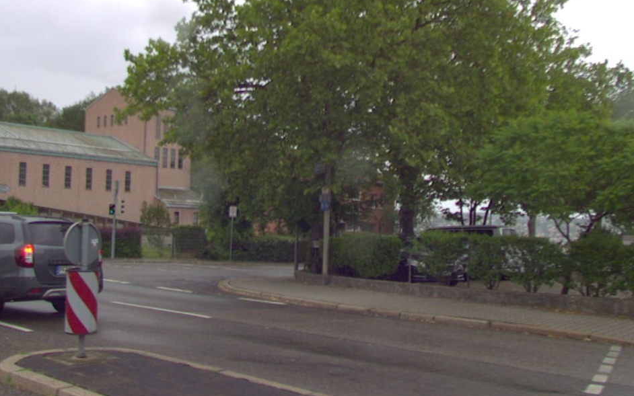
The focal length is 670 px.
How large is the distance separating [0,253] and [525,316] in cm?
873

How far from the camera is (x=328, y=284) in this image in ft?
58.4

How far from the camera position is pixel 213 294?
15.5 metres

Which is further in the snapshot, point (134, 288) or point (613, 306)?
point (134, 288)

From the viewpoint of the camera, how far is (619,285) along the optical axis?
1269cm

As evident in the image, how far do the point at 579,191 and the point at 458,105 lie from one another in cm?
794

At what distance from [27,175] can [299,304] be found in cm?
5709

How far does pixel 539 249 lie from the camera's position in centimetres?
1349

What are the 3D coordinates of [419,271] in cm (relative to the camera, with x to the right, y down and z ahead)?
(229, 160, 1541)

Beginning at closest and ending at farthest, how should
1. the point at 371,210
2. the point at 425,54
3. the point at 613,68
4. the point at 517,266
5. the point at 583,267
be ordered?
the point at 583,267, the point at 517,266, the point at 425,54, the point at 371,210, the point at 613,68

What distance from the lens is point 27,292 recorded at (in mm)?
9287

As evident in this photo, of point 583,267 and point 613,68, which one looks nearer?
point 583,267

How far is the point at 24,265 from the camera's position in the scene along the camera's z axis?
9270mm

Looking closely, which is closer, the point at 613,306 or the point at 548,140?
the point at 613,306

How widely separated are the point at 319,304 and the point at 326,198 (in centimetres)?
407

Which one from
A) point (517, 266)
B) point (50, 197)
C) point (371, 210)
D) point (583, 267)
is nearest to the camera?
point (583, 267)

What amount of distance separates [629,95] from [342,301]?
49750 millimetres

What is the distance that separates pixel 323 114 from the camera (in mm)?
16598

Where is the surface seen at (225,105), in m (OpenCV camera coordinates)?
(-2.79, -2.70, 20.02)

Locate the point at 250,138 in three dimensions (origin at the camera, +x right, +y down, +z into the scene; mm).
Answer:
(-2089, -1802, 20655)

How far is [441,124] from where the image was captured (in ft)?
54.5

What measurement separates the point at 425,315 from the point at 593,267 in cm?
327

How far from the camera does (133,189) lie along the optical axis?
73849mm
